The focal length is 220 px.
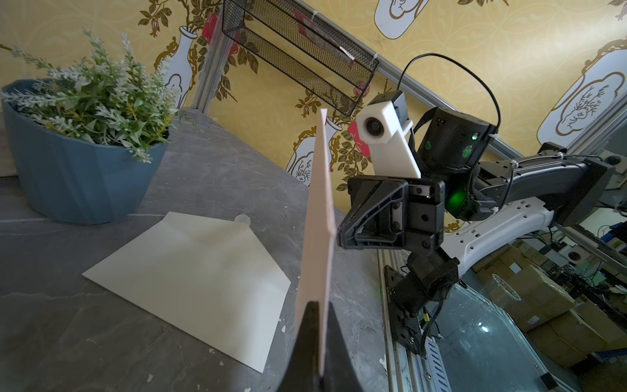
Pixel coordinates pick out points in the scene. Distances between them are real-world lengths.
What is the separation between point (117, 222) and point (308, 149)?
0.56m

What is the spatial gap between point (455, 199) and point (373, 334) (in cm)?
26.7

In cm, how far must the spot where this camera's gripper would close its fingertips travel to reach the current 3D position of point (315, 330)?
2.2

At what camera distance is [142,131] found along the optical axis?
0.818ft

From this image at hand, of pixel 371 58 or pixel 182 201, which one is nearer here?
pixel 182 201

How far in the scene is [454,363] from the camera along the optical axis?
0.44 metres

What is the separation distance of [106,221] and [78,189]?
0.07 metres

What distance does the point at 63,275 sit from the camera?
22.4 cm

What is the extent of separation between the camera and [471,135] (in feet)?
0.75

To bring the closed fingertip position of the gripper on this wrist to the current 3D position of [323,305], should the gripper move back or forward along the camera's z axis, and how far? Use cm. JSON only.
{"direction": "back", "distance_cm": 2.7}

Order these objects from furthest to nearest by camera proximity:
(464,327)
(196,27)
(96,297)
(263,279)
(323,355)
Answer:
(196,27)
(464,327)
(263,279)
(96,297)
(323,355)

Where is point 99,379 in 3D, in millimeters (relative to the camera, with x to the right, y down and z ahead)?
(-183, 151, 186)

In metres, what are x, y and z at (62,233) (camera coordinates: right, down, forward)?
(-0.291, 0.047, 0.252)

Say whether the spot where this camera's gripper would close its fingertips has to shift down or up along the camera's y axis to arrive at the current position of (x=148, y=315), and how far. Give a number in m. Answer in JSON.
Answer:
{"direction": "down", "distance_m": 0.077}

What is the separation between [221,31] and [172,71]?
0.19m

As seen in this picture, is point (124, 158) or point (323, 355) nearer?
point (323, 355)

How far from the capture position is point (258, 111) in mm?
763

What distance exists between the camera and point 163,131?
0.868ft

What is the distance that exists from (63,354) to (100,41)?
0.27 metres

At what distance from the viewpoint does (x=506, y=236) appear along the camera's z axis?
15.93 inches

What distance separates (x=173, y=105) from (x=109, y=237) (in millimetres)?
177

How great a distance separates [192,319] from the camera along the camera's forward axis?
0.836 feet

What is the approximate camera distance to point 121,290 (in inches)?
9.43

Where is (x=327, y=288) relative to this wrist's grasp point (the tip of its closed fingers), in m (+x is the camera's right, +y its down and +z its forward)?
(0.004, -0.022, -0.029)

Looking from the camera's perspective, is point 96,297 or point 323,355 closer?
point 323,355

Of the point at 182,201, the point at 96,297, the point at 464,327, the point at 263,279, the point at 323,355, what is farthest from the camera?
the point at 464,327

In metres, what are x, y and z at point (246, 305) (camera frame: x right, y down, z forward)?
(-0.096, 0.149, 0.302)
